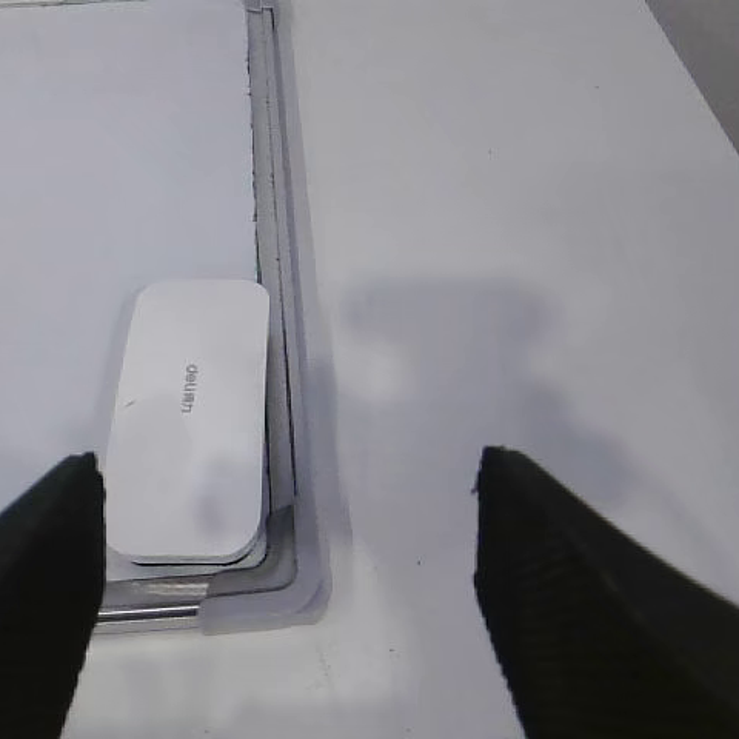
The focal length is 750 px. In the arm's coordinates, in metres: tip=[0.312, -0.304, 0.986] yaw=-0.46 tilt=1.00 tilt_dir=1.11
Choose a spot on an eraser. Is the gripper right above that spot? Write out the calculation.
Eraser: at (187, 416)
Where the gripper would land: (280, 689)
Gap right in the picture ≈ -0.038 m
Gap up in the picture ≈ 0.097 m
Picture right, in the arm's axes = (cos(yaw), sin(yaw)) = (cos(-0.46), sin(-0.46)) = (0.896, -0.444)
Picture up, in the arm's axes = (-sin(yaw), cos(yaw)) = (0.444, 0.896)
Move = gap right × picture right + gap up × picture up = -0.038 × (0.896, -0.444) + 0.097 × (0.444, 0.896) = (0.009, 0.104) m
Goal = tip + move = (0.312, -0.304) + (0.009, 0.104) = (0.321, -0.200) m
Distance to move = √(0.009² + 0.104²) = 0.104 m
Lined up (within 0.02 m)? 0.104 ≥ 0.02, so no
